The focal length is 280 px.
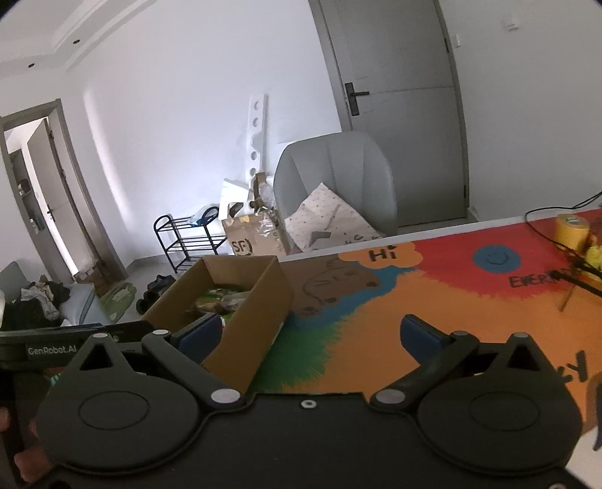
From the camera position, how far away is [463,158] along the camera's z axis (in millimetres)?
1731

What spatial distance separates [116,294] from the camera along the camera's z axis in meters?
2.20

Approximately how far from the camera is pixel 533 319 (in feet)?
0.94

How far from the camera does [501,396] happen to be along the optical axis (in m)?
0.05

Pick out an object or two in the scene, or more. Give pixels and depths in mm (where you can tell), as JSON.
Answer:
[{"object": "open doorway", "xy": [41, 196]}, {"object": "yellow tape roll", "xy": [572, 230]}, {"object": "colourful mat", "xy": [470, 301], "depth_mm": 360}, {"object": "sofa", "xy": [78, 304], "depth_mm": 1188}]

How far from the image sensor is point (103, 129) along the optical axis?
1912 mm

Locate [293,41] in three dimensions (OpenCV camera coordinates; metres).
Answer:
(-0.103, -1.368, 1.498)

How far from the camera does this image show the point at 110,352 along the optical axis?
6.5 cm

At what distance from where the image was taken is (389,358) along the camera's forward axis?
0.32 m

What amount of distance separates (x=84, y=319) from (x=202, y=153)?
1440 millimetres

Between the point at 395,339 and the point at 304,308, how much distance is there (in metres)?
0.16

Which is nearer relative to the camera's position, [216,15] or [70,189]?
[216,15]

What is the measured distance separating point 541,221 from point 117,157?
2.86m

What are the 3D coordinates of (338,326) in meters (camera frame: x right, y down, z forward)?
(0.043, 0.112, 0.393)

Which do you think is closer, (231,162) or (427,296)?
(427,296)

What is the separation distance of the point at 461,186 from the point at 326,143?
51.08 inches

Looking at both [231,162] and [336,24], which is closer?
[336,24]

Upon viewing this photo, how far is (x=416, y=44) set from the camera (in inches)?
54.97
